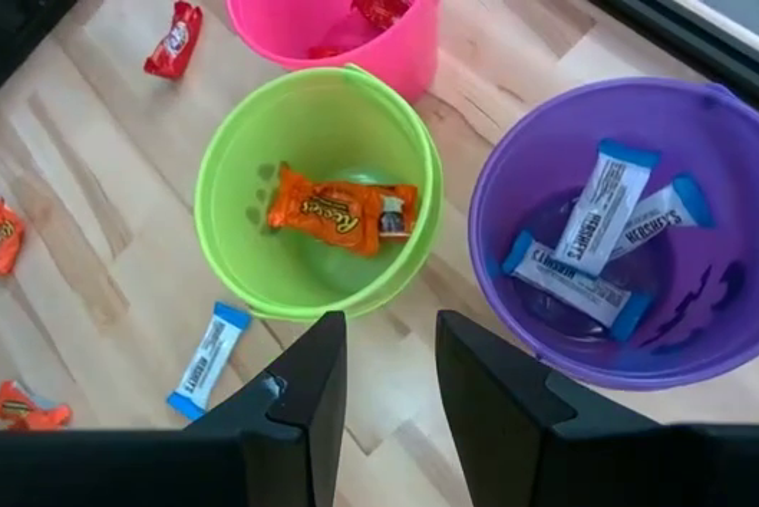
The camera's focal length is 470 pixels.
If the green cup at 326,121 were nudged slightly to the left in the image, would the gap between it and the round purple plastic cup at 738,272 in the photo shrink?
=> no
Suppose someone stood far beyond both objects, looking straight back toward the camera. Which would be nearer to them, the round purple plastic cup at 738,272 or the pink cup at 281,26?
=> the pink cup
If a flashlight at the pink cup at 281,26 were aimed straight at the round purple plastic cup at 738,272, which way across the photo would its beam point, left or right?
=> right
